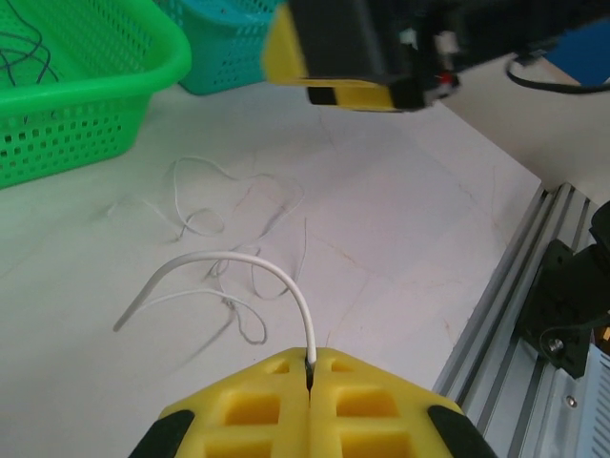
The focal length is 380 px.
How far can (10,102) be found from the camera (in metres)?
0.182

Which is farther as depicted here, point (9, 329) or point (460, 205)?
point (460, 205)

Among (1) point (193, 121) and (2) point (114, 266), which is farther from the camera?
(1) point (193, 121)

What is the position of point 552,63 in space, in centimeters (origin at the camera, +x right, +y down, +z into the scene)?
(39.2, -26.1, 58.8)

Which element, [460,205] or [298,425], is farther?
[460,205]

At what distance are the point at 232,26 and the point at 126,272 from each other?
0.217 meters

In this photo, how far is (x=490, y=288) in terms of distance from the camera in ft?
1.271

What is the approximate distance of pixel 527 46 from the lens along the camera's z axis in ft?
0.598

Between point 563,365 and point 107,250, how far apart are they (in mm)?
405

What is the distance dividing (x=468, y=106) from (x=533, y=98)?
10.4cm

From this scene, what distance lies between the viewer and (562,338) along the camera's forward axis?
1.195 ft

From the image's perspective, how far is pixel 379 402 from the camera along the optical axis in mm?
72

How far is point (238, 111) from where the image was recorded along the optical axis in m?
0.412

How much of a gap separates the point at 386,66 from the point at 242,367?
0.195 metres

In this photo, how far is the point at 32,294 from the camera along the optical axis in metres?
0.223

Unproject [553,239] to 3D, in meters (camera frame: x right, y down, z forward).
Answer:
(0.333, 0.014, 0.500)

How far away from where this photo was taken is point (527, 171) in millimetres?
605
